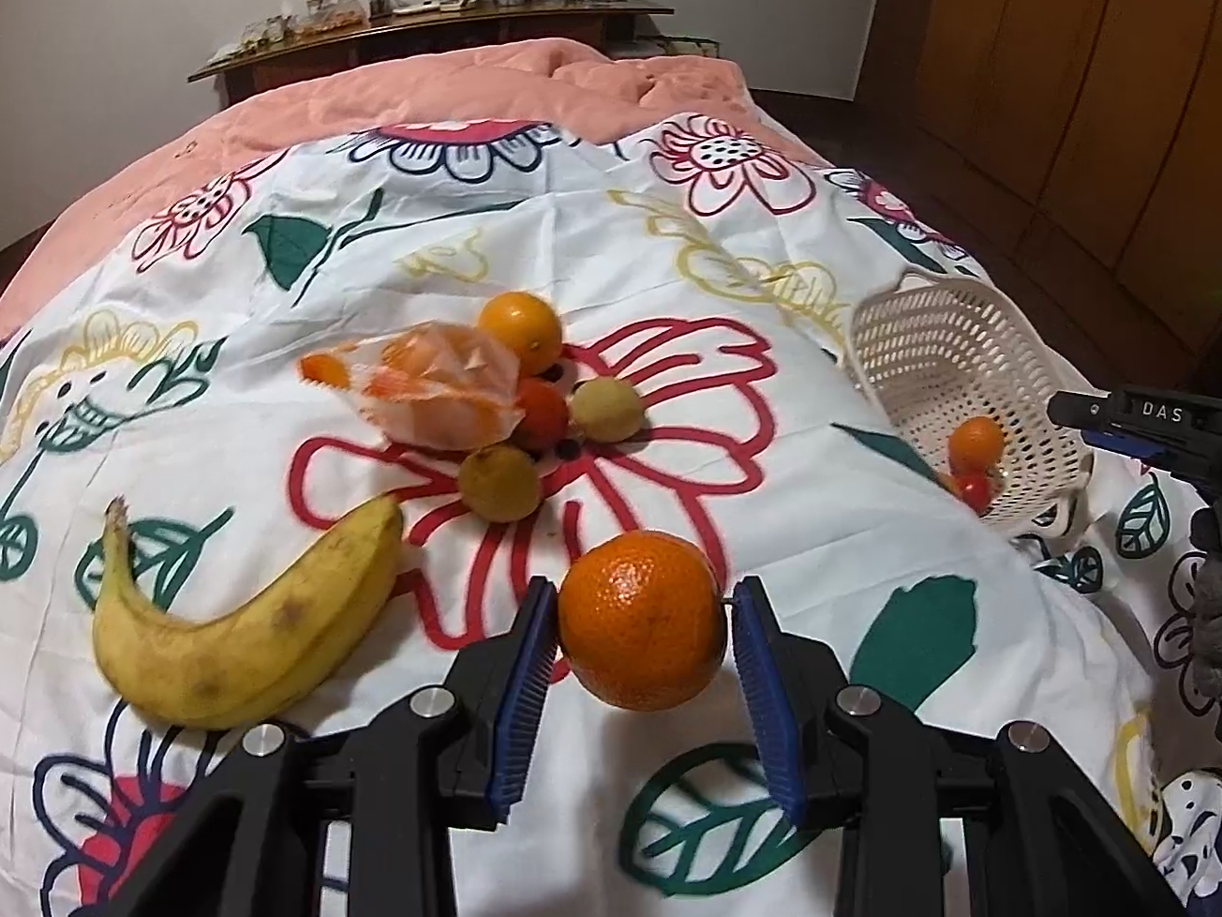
Q1. How wide should I open the fingers to get around the yellow-green fruit near column 607, row 408, in centimeters? Answer in JSON.
A1. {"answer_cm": 2.8}

Q2. how far apart the pink blanket near column 560, row 82 and the yellow-green fruit near column 607, row 408
(in centimeters) Answer in JSON.
A2. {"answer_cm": 71.4}

Q3. Which has the lower depth value, the pink blanket or the yellow-green fruit near column 607, row 408? Answer in JSON.
A3. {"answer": "yellow-green fruit"}

